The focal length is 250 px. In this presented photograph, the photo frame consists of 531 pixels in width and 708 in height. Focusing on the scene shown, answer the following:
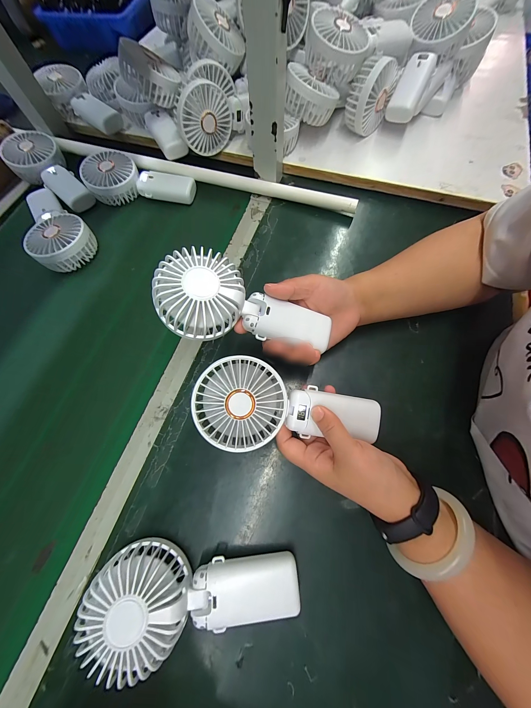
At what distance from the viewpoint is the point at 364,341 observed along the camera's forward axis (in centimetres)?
33.0

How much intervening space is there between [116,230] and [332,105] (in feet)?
1.29

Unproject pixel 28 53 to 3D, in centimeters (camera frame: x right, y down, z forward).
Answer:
(-60.3, -76.5, 63.0)

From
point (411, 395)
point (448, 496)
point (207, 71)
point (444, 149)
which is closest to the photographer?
point (448, 496)

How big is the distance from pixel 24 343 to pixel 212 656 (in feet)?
1.47

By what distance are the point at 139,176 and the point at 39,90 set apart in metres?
0.22

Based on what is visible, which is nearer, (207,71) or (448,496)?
(448,496)

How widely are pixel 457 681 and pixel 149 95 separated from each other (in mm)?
806

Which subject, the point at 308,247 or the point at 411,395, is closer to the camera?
the point at 411,395

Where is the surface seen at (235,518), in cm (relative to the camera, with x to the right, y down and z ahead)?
(-3.2, 17.4, 26.1)

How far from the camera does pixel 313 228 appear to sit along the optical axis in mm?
391

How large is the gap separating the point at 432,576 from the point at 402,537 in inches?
1.37

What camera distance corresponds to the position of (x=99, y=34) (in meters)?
0.56

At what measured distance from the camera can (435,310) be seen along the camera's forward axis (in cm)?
31.6

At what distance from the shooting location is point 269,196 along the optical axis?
41.6 centimetres

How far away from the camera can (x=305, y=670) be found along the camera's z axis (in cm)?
22.1

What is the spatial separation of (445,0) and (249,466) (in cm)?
73.5

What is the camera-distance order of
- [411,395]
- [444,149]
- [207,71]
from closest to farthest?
[411,395]
[207,71]
[444,149]

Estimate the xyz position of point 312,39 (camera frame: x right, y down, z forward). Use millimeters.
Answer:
(65, -430, 338)

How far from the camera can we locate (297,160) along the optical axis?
16.48 inches

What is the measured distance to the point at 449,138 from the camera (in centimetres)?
43.4

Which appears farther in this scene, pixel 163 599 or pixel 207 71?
pixel 207 71

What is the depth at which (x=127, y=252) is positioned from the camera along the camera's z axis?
0.40m
